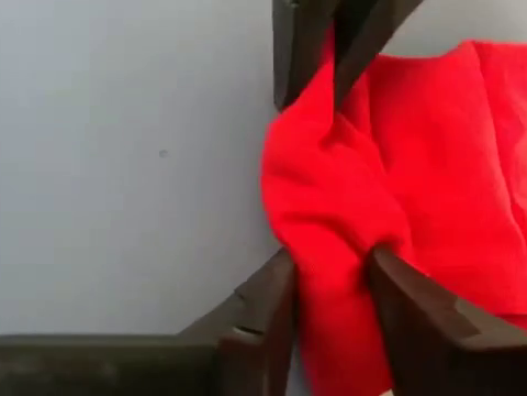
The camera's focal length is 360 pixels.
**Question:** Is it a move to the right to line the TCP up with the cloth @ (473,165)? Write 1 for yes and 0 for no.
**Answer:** 1

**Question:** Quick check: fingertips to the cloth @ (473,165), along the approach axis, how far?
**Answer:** 0.021 meters ahead.

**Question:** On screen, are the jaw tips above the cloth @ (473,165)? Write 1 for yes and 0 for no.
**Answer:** 0.

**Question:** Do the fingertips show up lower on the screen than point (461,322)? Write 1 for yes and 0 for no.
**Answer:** 0.

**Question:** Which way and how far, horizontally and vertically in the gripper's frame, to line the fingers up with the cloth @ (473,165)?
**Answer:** Go 0.048 meters to the right and 0.024 meters up.

